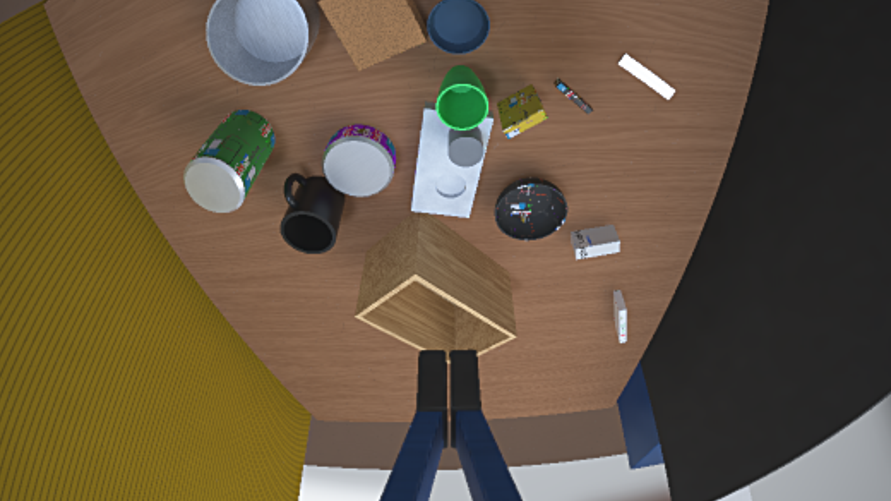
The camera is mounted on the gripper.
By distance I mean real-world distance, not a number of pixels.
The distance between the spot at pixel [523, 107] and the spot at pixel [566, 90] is 5.8cm.
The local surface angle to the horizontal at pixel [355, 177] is 0 deg.
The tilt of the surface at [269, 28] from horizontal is 0 deg.
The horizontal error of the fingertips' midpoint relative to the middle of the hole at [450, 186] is 19.1cm.
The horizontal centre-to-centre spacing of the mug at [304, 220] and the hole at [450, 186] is 17.4cm.
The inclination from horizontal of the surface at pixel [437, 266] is 90 deg.
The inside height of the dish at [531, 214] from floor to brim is 3.0cm.
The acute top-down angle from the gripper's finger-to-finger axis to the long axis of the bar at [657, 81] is 26 deg.
